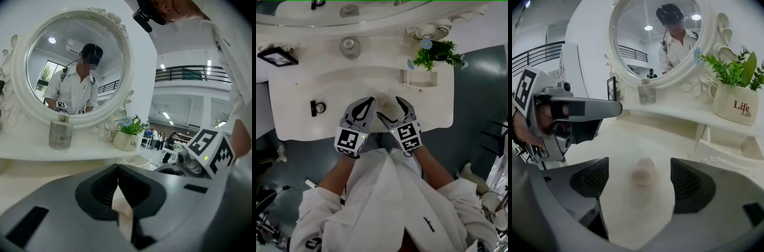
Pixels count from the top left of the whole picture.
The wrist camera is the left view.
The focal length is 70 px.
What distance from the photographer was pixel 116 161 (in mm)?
291

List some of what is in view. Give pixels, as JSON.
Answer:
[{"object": "round mirror", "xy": [77, 68]}]

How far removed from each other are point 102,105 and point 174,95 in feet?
9.523

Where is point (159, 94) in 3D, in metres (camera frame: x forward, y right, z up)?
(2.529, 1.246, 1.151)

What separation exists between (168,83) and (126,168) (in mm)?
3047

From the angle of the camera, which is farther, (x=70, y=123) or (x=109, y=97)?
(x=109, y=97)

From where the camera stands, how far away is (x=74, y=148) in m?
0.192

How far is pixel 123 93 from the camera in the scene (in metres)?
0.367

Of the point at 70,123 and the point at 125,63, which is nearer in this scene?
the point at 70,123

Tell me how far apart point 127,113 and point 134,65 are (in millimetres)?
304

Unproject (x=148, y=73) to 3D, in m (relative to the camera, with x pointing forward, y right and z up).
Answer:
(0.576, 0.207, 0.461)

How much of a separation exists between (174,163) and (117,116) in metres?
0.310

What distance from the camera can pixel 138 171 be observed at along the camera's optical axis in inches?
3.04

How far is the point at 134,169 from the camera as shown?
0.291 ft

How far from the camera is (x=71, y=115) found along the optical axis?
0.213 meters

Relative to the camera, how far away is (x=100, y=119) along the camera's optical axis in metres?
0.301

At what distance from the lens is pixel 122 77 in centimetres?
37.1

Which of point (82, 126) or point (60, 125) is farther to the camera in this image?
point (82, 126)
